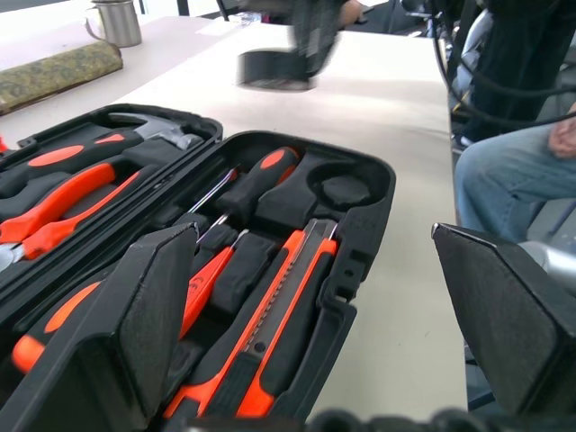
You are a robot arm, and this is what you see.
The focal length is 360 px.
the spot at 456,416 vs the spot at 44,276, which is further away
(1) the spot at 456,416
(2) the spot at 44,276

(2)

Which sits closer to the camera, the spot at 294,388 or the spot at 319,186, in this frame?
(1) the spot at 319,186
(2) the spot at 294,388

(2)

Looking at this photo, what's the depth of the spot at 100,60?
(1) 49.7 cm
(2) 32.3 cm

(1)

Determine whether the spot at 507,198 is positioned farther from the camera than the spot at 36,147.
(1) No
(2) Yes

(2)

